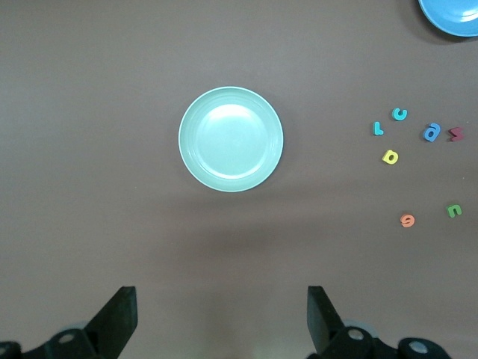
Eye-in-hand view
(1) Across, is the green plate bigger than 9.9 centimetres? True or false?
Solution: true
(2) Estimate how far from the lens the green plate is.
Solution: 56.2 centimetres
